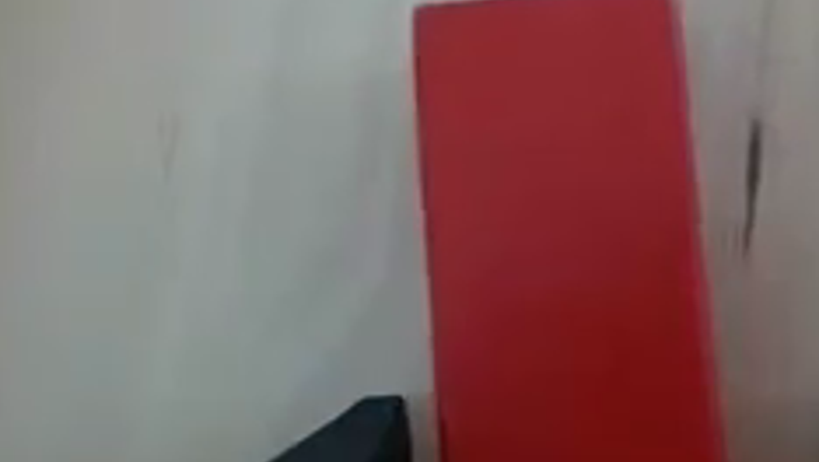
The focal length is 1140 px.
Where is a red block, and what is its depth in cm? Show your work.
Position in the image: (582, 460)
Opposite edges: (442, 442), (718, 419)
Apparent size = sqrt((718 - 442)^2 + (442 - 419)^2) = 277 px
Real size: about 2.2 cm
Depth = focal length * real size / apparent size = 1140 * 2.2 / 277 = 9.1 cm
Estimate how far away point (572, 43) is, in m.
0.096
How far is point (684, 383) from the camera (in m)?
0.089
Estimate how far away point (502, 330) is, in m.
0.091
